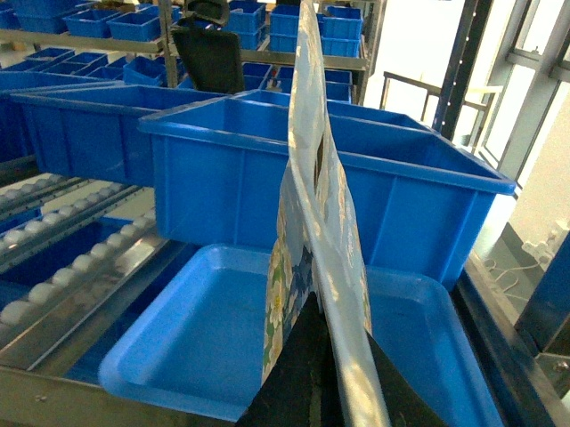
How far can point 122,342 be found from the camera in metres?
0.328

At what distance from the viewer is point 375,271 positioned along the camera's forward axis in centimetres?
46.7

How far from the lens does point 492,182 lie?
413mm

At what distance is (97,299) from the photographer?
39.7 cm

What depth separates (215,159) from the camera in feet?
1.430

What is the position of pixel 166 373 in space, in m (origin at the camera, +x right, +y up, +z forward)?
(-0.112, -0.137, 0.326)

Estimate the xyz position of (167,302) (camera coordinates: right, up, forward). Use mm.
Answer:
(-130, -85, 381)

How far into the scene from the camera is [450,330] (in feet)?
1.287

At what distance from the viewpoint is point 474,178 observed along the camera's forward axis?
16.33 inches

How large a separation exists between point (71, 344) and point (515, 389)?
16.73 inches

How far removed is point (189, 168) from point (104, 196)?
0.373m

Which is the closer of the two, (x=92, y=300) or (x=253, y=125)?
(x=92, y=300)

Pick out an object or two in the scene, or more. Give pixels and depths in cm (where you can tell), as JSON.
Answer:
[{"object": "blue tray", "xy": [206, 357], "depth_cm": 34.7}, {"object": "bag", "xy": [307, 231]}]

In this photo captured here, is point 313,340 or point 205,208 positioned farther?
point 205,208

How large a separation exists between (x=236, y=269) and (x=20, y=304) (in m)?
0.245

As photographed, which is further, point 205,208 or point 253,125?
point 253,125

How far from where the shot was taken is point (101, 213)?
713 mm

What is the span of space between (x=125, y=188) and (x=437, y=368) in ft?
2.252
